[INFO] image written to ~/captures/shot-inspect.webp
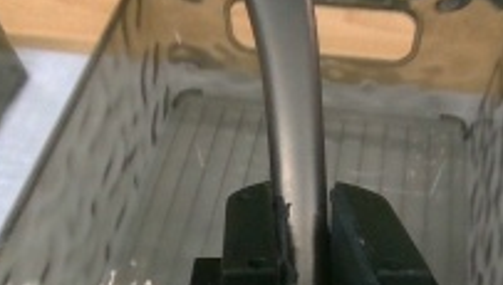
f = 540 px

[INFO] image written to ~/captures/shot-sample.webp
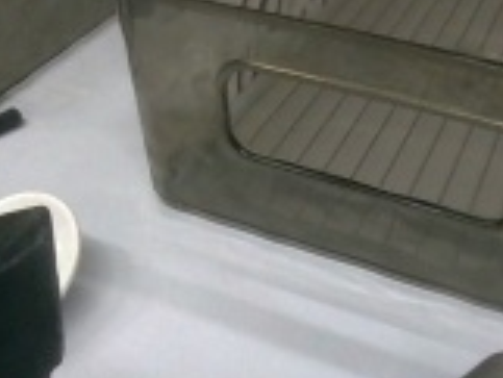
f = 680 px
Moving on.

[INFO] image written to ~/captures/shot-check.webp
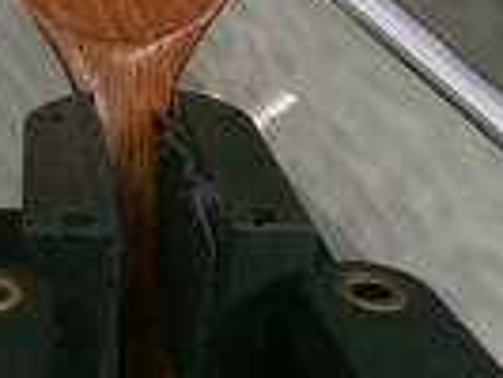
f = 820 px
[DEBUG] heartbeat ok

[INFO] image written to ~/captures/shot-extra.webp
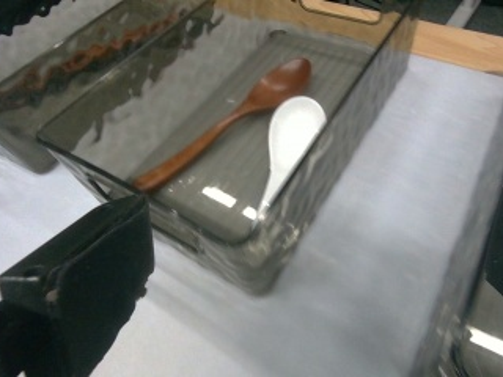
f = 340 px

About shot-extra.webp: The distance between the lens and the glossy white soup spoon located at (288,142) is 25.2 centimeters.
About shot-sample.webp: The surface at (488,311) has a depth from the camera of 18.7 centimeters.
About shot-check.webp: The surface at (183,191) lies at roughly 9.1 centimeters from the camera.
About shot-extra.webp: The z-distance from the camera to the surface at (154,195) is 26.7 centimeters.
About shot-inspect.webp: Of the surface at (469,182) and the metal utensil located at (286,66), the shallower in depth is the metal utensil located at (286,66).
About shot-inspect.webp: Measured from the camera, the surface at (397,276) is 7.0 centimeters away.
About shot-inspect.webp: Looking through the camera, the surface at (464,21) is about 22.0 centimeters away.
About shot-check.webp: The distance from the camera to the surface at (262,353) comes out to 8.2 centimeters.
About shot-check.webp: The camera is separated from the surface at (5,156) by 26.6 centimeters.
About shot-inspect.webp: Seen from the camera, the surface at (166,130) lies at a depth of 27.4 centimeters.
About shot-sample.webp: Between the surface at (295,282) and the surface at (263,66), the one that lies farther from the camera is the surface at (295,282).
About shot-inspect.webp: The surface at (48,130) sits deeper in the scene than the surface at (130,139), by 4.6 centimeters.
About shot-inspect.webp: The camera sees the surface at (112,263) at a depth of 22.6 centimeters.
